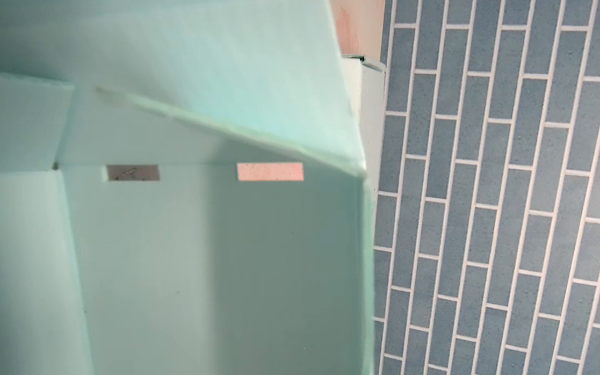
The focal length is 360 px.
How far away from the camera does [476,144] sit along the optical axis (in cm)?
55.8

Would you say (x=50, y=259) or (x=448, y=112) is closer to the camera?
(x=50, y=259)

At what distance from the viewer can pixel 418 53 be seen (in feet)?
1.953

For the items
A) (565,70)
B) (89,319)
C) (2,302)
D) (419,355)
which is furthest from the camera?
(419,355)

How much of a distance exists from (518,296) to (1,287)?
2.045 ft

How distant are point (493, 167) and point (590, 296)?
24.5 centimetres

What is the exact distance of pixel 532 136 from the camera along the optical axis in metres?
0.523

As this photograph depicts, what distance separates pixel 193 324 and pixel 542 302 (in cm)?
58.8

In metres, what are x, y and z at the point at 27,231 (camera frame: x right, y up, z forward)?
(-0.088, -0.015, 0.137)

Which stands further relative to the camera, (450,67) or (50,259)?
(450,67)

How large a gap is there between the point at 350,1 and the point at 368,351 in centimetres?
42.7

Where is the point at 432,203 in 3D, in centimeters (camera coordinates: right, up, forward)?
(22.7, -2.6, 59.0)

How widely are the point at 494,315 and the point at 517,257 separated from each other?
0.101 meters

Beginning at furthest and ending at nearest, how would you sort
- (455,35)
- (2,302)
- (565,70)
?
(455,35)
(565,70)
(2,302)

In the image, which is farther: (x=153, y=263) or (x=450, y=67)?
(x=450, y=67)

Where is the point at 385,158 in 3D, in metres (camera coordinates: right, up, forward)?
(0.151, 0.044, 0.622)

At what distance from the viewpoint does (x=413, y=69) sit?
598mm

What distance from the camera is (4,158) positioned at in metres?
0.123

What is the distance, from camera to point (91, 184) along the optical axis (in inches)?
5.69

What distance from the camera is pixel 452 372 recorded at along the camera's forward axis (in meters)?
0.585

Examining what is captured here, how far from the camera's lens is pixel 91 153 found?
14.0 centimetres

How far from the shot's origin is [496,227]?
547mm

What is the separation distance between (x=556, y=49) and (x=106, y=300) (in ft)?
2.039
